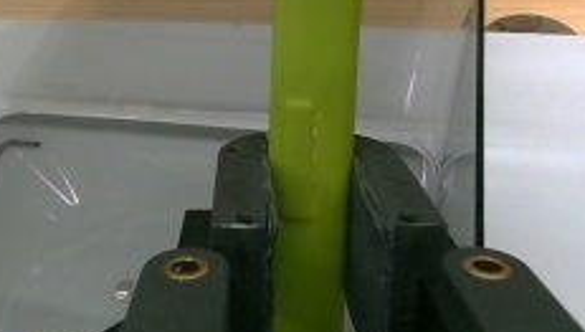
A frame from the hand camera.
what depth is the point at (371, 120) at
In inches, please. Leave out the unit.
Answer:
9.6
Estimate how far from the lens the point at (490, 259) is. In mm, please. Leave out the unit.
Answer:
75
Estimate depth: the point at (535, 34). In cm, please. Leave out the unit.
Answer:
28.9
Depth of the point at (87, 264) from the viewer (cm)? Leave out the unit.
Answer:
21.9
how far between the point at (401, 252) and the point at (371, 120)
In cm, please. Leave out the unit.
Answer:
17.1
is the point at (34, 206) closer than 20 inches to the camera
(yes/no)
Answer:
Yes
